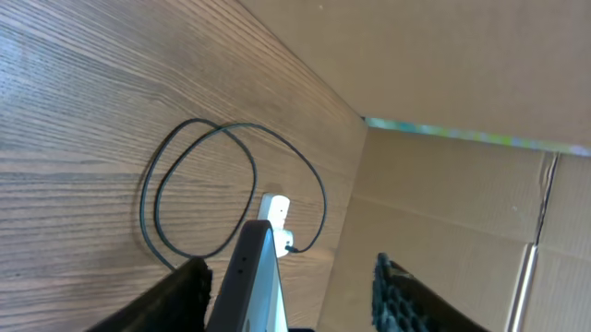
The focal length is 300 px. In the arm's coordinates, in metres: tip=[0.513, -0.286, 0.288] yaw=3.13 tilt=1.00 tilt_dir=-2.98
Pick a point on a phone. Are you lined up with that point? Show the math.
Phone: pixel (257, 276)
Going straight down, the gripper lands at: (275, 264)
Gap right in the picture ≈ -0.014 m
Gap up in the picture ≈ 0.007 m (measured in the arm's xy plane; from this camera angle, the point appears below the landing spot)
Picture right, in the arm's axes = (cos(yaw), sin(yaw)) = (cos(3.13), sin(3.13)) = (-1.000, 0.012)
Picture up, in the arm's axes = (-sin(yaw), cos(yaw)) = (-0.012, -1.000)
Move = gap right × picture right + gap up × picture up = -0.014 × (-1.000, 0.012) + 0.007 × (-0.012, -1.000) = (0.014, -0.007) m
New position = tip + move = (0.513, -0.286) + (0.014, -0.007) = (0.527, -0.293) m
Distance to move = √(0.014² + (-0.007)²) = 0.016 m
Lined up (within 0.02 m)? 0.016 < 0.02, so yes
